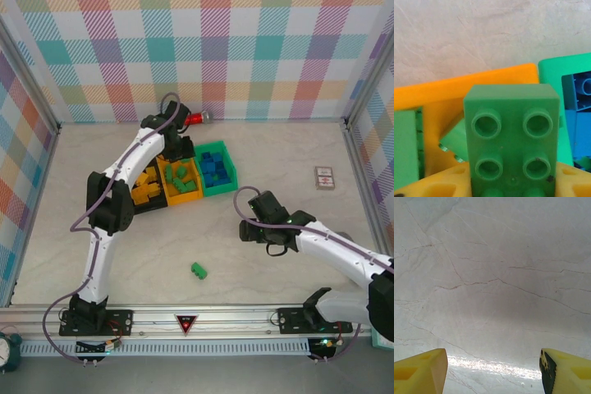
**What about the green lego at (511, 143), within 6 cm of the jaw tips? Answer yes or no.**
yes

